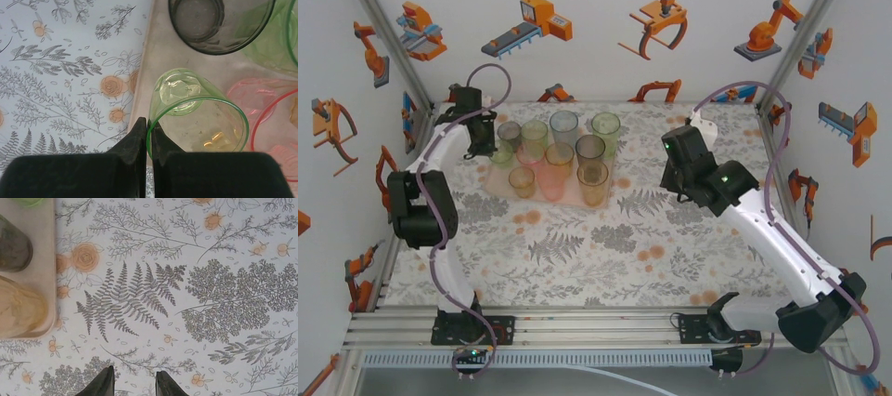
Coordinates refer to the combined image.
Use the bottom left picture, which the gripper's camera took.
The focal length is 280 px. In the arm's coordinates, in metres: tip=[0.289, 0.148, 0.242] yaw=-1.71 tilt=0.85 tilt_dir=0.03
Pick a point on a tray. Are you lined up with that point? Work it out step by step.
Tray: at (50, 254)
Spot straight below the gripper: (169, 348)
Gap right in the picture ~ -0.165 m
Gap up in the picture ~ 0.127 m
Picture right, in the arm's axes = (cos(yaw), sin(yaw)) = (cos(-1.71), sin(-1.71)) = (-0.139, -0.990)
Picture up, in the arm's axes = (-sin(yaw), cos(yaw)) = (0.990, -0.139)
Move = gap right * picture right + gap up * picture up = -0.165 * (-0.139, -0.990) + 0.127 * (0.990, -0.139) = (0.149, 0.146) m
Goal = tip + move = (0.289, 0.148) + (0.149, 0.146) = (0.438, 0.294) m
Distance to move = sqrt(0.149**2 + 0.146**2) = 0.209 m
Lined up (within 0.02 m)? 0.209 >= 0.02, so no
